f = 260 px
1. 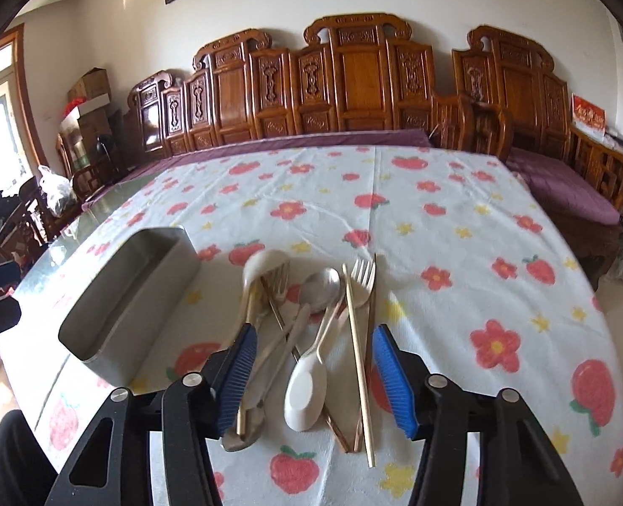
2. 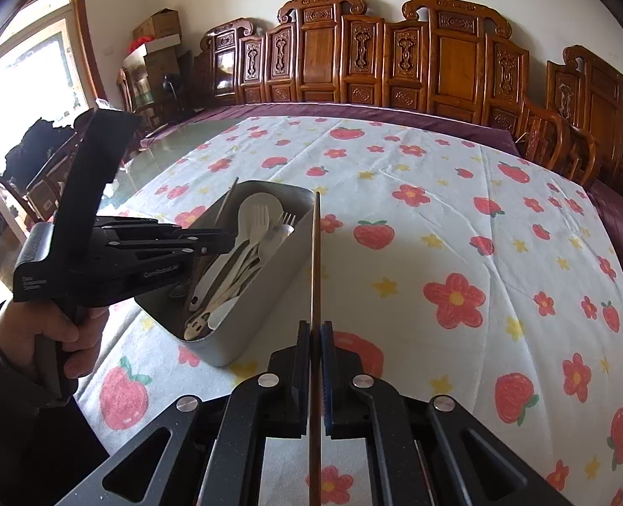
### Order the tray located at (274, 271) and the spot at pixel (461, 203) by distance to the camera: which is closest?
the tray located at (274, 271)

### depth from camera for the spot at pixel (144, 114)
130.5 cm

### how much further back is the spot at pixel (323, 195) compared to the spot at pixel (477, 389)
21.1 cm

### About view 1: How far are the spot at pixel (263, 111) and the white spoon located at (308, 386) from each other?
136.4 cm

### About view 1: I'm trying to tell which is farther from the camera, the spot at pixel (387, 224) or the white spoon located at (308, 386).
the spot at pixel (387, 224)

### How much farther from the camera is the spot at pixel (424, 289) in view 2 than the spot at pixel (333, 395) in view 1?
6.7 cm

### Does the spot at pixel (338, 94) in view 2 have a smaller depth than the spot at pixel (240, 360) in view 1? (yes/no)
no

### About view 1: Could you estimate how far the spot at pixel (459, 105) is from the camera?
54.9 cm

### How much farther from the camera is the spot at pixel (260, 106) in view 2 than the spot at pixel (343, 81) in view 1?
25.2 cm

